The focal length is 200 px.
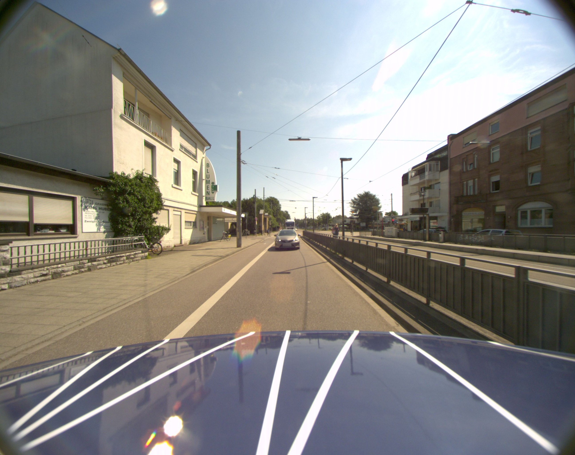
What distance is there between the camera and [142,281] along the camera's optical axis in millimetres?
6260

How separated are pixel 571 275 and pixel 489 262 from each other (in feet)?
9.14

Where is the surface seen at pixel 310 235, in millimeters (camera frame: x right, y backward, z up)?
(2565, -24118, -680)

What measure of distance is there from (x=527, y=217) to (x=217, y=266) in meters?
29.2

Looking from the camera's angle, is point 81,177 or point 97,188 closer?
point 81,177

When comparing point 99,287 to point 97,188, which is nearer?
point 99,287

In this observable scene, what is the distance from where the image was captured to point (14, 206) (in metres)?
6.36

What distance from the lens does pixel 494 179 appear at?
76.4 feet

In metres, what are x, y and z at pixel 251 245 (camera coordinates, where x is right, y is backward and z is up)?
(-3.45, -18.70, -1.46)

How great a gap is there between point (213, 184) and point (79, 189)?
481 inches

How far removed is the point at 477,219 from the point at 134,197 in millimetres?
34712

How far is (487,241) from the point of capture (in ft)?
45.8

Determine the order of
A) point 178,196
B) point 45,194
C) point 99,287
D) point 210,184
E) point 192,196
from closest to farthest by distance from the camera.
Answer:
1. point 99,287
2. point 45,194
3. point 178,196
4. point 192,196
5. point 210,184

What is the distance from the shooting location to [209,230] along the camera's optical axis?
2169 cm

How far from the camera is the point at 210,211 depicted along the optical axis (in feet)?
61.0

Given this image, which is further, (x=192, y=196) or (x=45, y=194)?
(x=192, y=196)

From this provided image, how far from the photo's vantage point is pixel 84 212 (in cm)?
842

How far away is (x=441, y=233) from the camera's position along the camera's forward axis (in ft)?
57.9

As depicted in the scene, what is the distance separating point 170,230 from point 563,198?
105 feet

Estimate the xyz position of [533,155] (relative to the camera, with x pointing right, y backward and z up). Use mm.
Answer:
(23346, -19247, 7082)

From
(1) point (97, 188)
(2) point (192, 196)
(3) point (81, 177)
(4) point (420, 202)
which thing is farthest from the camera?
(4) point (420, 202)

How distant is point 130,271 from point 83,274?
1.23 meters

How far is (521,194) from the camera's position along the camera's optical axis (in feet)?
66.7
